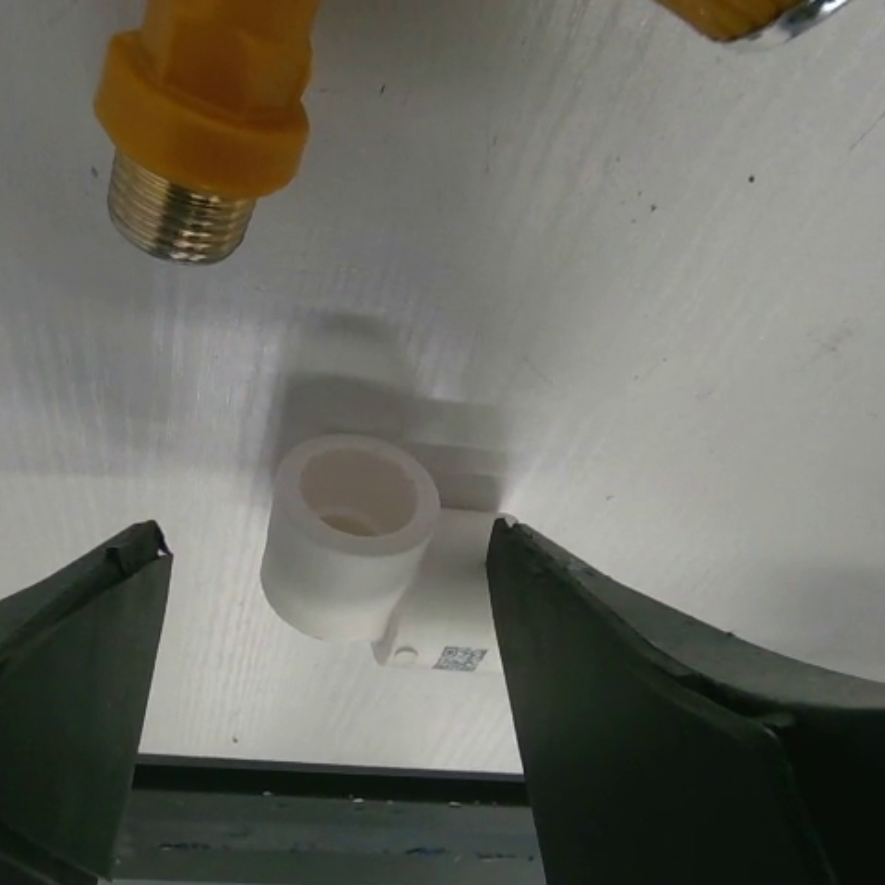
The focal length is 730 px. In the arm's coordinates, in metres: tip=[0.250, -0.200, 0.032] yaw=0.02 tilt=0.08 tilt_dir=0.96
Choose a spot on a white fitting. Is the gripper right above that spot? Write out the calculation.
White fitting: pixel (347, 546)
Spot straight below the gripper: (328, 537)
Error right in the image ≈ 0.003 m
Error up in the image ≈ 0.014 m
Image right, in the arm's axes = (cos(yaw), sin(yaw)) = (cos(0.02), sin(0.02)) = (1.000, 0.020)
Image up, in the arm's axes = (-sin(yaw), cos(yaw)) = (-0.020, 1.000)
Move = error right × image right + error up × image up = 0.003 × (1.000, 0.020) + 0.014 × (-0.020, 1.000) = (0.003, 0.014) m
New position = tip + move = (0.250, -0.200) + (0.003, 0.014) = (0.253, -0.186) m
Distance to move = √(0.003² + 0.014²) = 0.014 m
Lined up (within 0.02 m)? 0.014 < 0.02, so yes
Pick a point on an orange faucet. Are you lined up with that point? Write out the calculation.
Orange faucet: pixel (205, 102)
Spot straight below the gripper: (328, 537)
Error right in the image ≈ -0.013 m
Error up in the image ≈ 0.087 m
Image right, in the arm's axes = (cos(yaw), sin(yaw)) = (cos(0.02), sin(0.02)) = (1.000, 0.020)
Image up, in the arm's axes = (-sin(yaw), cos(yaw)) = (-0.020, 1.000)
Move = error right × image right + error up × image up = -0.013 × (1.000, 0.020) + 0.087 × (-0.020, 1.000) = (-0.015, 0.087) m
New position = tip + move = (0.250, -0.200) + (-0.015, 0.087) = (0.235, -0.113) m
Distance to move = √((-0.015)² + 0.087²) = 0.088 m
Lined up (within 0.02 m)? 0.088 ≥ 0.02, so no
